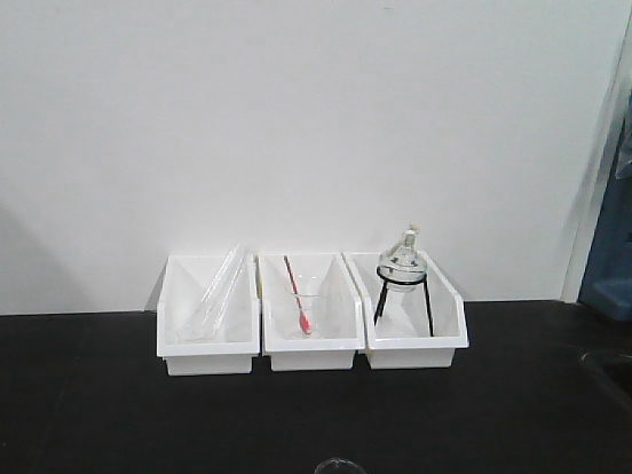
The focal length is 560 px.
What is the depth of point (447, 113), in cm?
95.9
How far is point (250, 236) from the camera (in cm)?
102.4
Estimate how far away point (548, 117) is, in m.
0.968
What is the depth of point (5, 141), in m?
0.937
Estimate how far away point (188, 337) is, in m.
0.964
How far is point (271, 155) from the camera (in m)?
0.963
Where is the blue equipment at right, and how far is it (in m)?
(606, 292), 1.050 m
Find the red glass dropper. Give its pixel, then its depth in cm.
(303, 320), 98.8 cm
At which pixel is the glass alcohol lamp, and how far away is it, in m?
(403, 258), 0.916 m
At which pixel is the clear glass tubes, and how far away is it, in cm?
(213, 290), 102.7 cm
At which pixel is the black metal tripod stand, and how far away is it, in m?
(380, 305), 1.056 m
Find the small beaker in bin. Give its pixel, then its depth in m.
(306, 308), 1.012 m
